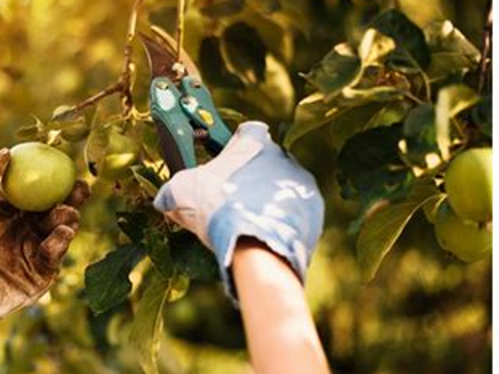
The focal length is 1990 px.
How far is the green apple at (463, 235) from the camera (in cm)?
159.3
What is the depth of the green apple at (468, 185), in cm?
149.1
